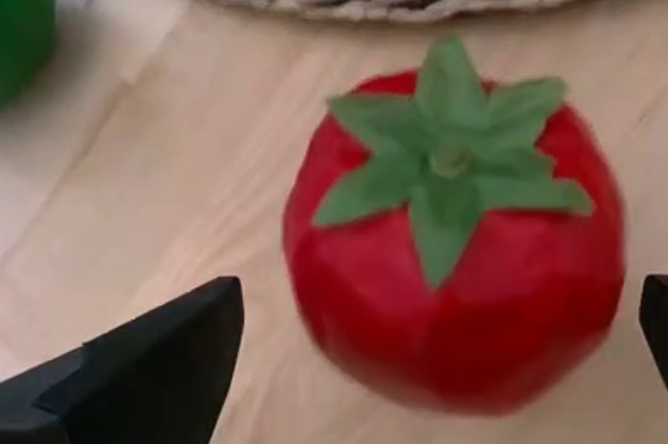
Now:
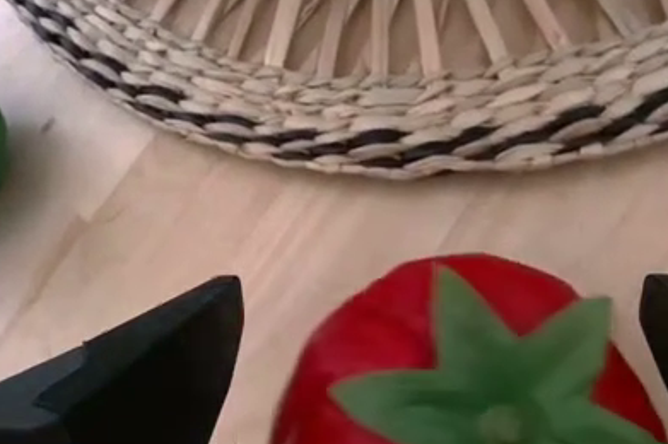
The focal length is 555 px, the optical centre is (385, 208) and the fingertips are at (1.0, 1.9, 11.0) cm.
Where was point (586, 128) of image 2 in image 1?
out of view
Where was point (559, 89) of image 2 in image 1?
out of view
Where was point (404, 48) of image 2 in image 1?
out of view
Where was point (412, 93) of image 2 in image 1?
out of view
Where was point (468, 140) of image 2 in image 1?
out of view
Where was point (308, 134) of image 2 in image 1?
out of view
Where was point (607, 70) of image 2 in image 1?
out of view
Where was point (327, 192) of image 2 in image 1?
[352, 42]
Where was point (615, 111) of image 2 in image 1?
out of view
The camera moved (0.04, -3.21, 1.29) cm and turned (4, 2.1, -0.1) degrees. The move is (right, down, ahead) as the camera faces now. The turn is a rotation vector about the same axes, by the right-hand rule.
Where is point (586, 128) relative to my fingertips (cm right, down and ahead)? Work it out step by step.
In image 1: out of view, so can't triangulate
Depth by eye: about 13.2 cm
Right of the camera = (x - centre x) * depth / focal length = (586 - 385) * 13.2 / 555 = 4.8 cm
Down from the camera = (y - centre y) * depth / focal length = (128 - 208) * 13.2 / 555 = -1.9 cm
Offset = (right, down, depth) - fingertips = (4.8, -1.9, 13.2) - (1.0, 1.9, 11.0) = (3.8, -3.8, 2.2) cm
Is that point where the fingertips would close? no
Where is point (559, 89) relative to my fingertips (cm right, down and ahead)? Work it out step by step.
In image 1: out of view, so can't triangulate
Depth by eye: about 13.5 cm
Right of the camera = (x - centre x) * depth / focal length = (559 - 385) * 13.5 / 555 = 4.2 cm
Down from the camera = (y - centre y) * depth / focal length = (89 - 208) * 13.5 / 555 = -2.9 cm
Offset = (right, down, depth) - fingertips = (4.2, -2.9, 13.5) - (1.0, 1.9, 11.0) = (3.2, -4.8, 2.5) cm
Is that point where the fingertips would close? no
